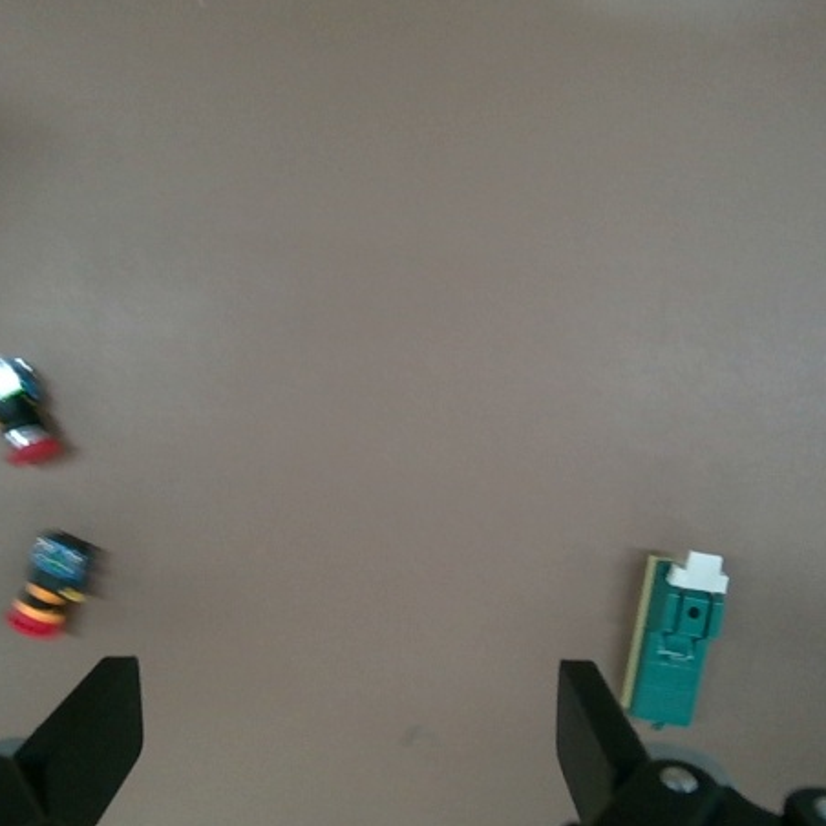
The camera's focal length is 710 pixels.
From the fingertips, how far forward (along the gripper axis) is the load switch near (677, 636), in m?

0.336 meters.

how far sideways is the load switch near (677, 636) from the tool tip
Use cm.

Right 21.5 centimeters.

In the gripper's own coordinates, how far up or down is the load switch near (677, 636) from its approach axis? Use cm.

Down 11.6 centimeters.

